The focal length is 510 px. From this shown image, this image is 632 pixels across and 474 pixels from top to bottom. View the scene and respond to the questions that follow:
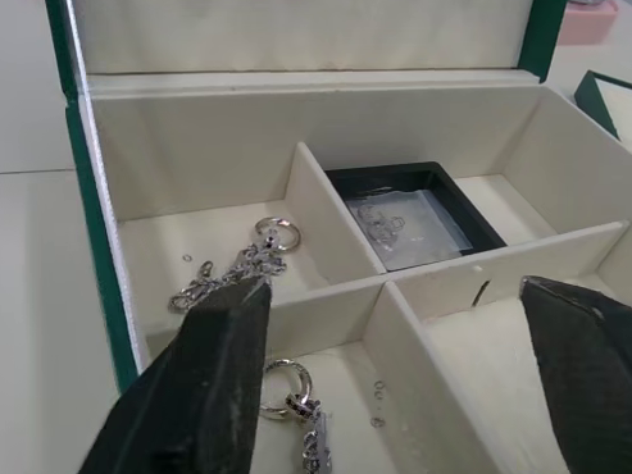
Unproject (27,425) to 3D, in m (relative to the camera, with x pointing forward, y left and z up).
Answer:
(0.152, 0.084, -0.055)

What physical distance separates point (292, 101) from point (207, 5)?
46 mm

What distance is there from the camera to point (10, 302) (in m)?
0.181

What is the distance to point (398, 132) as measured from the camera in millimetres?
231

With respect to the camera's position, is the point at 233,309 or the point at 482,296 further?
the point at 482,296

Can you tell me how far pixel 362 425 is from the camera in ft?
0.532

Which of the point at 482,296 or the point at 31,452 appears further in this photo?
the point at 482,296

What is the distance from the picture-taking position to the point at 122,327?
11.4cm

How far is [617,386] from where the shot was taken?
0.062 m

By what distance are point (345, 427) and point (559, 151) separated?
0.584ft

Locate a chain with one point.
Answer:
[308,451]

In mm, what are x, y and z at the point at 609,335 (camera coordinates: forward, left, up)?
(66, -40, -13)

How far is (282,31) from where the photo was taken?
207 mm

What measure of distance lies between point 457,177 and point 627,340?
0.688ft

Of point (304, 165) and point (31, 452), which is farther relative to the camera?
point (304, 165)

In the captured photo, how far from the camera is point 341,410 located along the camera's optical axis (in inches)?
6.49

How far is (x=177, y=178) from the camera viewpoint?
199 mm

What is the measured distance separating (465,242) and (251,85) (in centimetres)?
11.7
